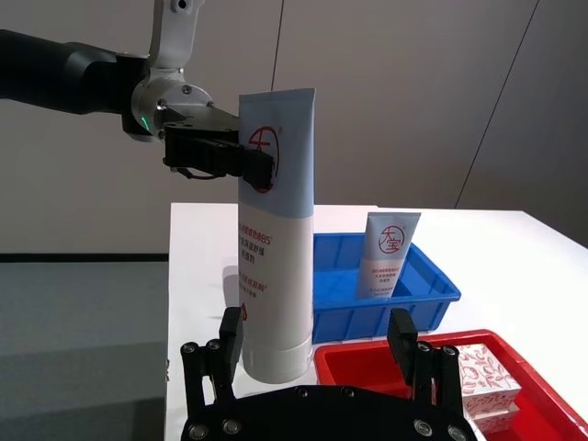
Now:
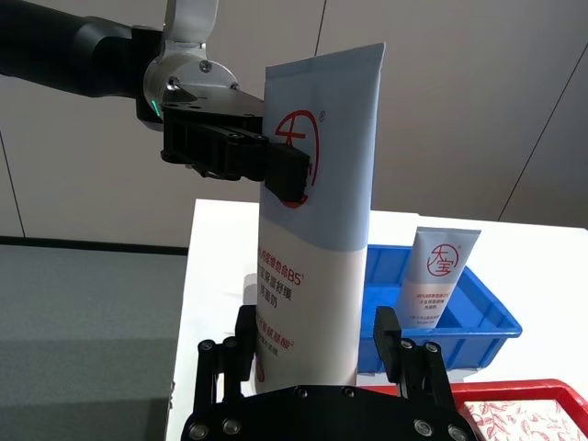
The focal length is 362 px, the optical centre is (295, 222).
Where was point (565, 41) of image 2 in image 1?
[499, 44]
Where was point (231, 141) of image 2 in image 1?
[218, 149]
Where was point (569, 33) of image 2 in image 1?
[502, 37]
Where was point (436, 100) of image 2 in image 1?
[391, 100]
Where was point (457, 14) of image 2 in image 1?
[404, 21]
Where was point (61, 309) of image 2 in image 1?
[37, 323]
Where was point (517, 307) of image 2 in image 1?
[464, 280]
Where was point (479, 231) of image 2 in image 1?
[419, 214]
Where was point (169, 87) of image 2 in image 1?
[158, 108]
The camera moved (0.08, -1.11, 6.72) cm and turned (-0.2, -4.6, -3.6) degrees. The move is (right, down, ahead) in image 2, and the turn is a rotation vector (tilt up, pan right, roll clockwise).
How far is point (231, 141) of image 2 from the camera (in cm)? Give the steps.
In image 1: (218, 149)
Lens distortion: small
Corrected for the turn = (218, 149) rotated by (0.2, 4.6, 3.6) degrees = (253, 145)
Parallax in x = 253 - 231 = 22 px
Pixels from centre = 253 - 295 = -42 px
Depth = (focal length * move right - pixels from centre * move ahead) / parallax = (362 * 0.08 - (-42) * 6.72) / 22 = (28.96 - (-282.24)) / 22 = 311.2 / 22 = 14.1 cm
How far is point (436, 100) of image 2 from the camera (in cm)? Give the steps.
In image 1: (391, 100)
Lens distortion: small
Corrected for the turn = (391, 100) rotated by (0.2, 4.6, 3.6) degrees = (431, 103)
Parallax in x = 431 - 436 = -5 px, too small to triangulate
Depth by eye: about 137.2 cm
